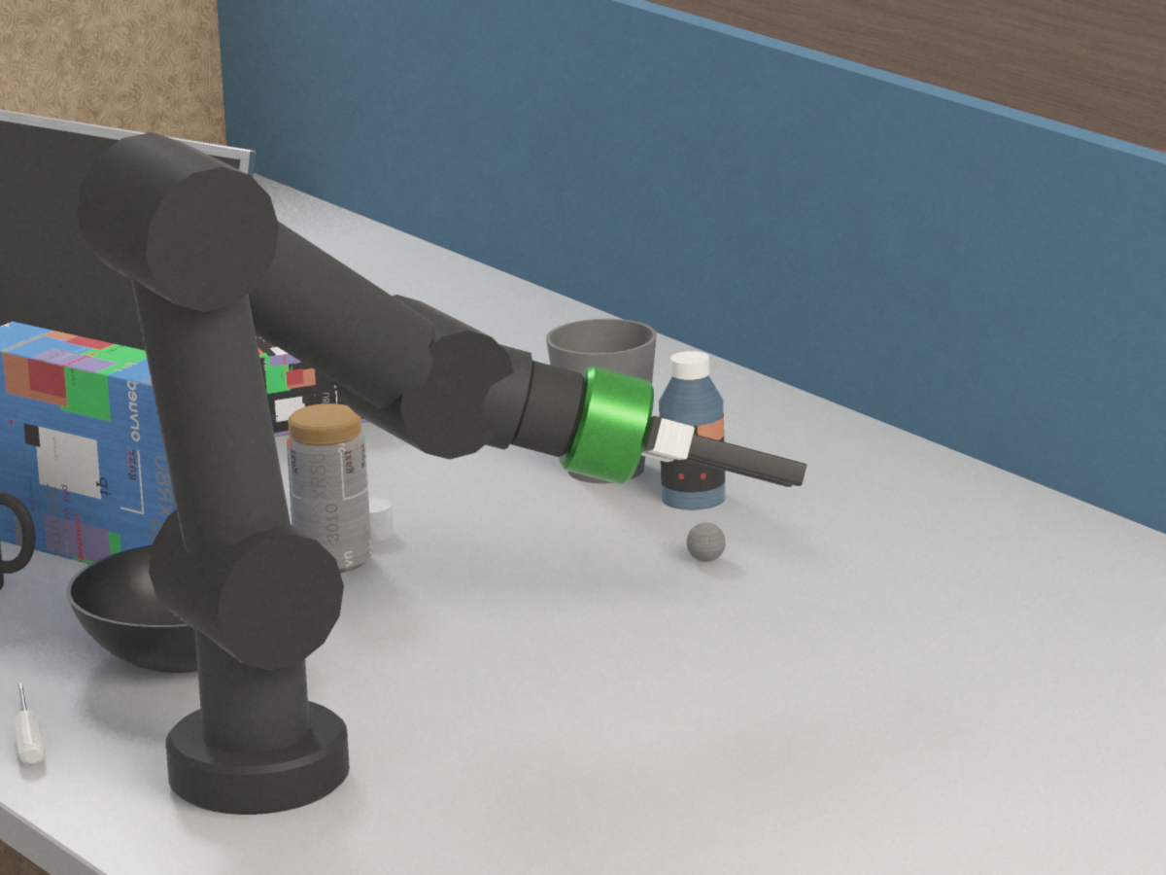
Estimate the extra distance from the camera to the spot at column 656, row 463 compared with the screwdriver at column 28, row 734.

The spot at column 656, row 463 is farther by 50 centimetres.

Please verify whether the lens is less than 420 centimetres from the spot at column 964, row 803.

yes

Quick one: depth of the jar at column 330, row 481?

Maybe 304 centimetres.

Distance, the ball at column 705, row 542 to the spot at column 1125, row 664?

The distance is about 36 centimetres.

